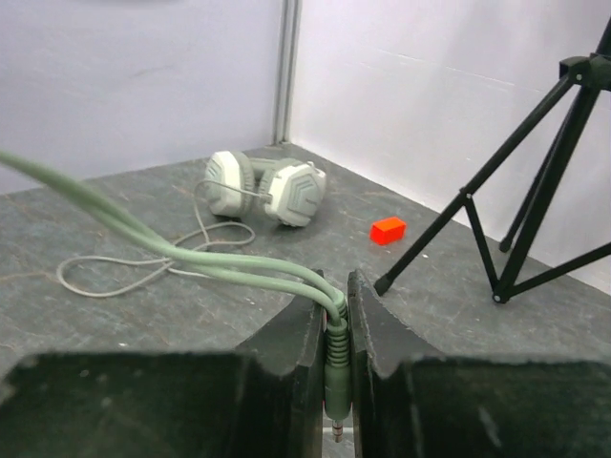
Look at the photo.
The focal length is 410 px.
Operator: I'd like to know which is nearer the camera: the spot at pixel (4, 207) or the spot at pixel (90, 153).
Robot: The spot at pixel (4, 207).
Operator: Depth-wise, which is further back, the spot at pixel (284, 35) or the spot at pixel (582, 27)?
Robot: The spot at pixel (284, 35).
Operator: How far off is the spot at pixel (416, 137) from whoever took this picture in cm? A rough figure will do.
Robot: 75 centimetres.
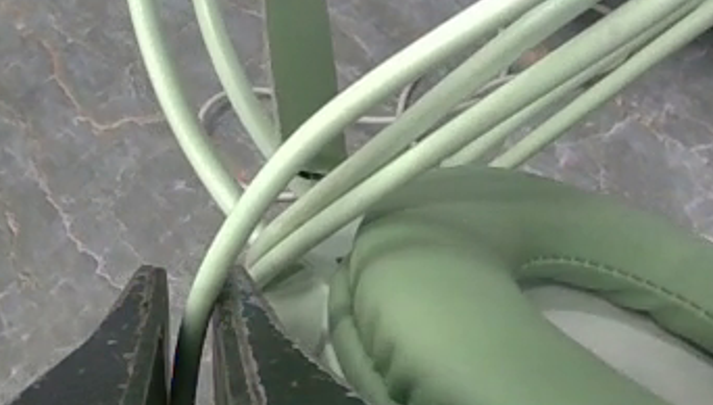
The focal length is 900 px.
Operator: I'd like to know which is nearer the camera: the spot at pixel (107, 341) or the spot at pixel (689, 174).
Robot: The spot at pixel (107, 341).
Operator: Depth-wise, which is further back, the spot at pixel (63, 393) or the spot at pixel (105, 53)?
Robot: The spot at pixel (105, 53).
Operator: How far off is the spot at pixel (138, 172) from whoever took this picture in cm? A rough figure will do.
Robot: 47 centimetres.
